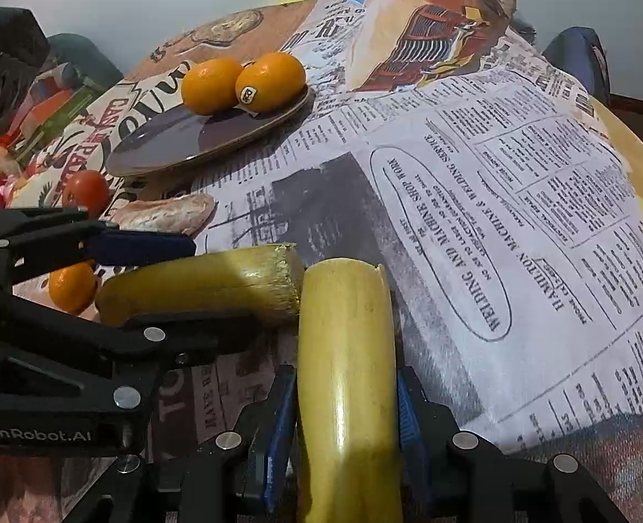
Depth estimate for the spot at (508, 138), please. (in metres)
0.182 metres
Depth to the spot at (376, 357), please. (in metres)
0.101 metres
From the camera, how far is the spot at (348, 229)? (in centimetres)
16.9 centimetres
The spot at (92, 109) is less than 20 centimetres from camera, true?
Nope
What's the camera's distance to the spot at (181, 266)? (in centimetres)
14.1 centimetres
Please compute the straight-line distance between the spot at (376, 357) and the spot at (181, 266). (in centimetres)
9.2 centimetres
